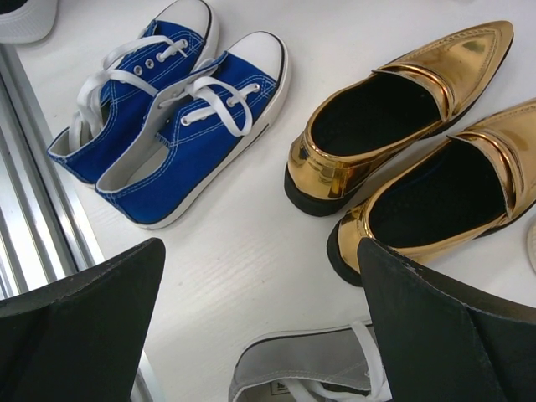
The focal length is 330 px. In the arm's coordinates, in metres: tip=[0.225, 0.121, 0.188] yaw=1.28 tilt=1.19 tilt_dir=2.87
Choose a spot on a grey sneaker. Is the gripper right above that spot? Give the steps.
Grey sneaker: at (332, 364)
Where the gripper would land: (269, 282)
Gap right in the image: about 0.050 m
Gap up in the image: about -0.064 m
Image right, in the arm's axes = (cos(yaw), sin(yaw)) = (cos(1.28), sin(1.28)) = (0.287, 0.958)
Image up, in the arm's axes = (-sin(yaw), cos(yaw)) = (-0.958, 0.287)
Move = gap right * image right + gap up * image up = 0.050 * (0.287, 0.958) + (-0.064) * (-0.958, 0.287) = (0.076, 0.030) m
Goal = tip + move = (0.225, 0.121) + (0.076, 0.030) = (0.301, 0.151) m
Length of the move = sqrt(0.076^2 + 0.030^2) = 0.082 m
Lined up (within 0.02 m)? 0.082 >= 0.02, so no
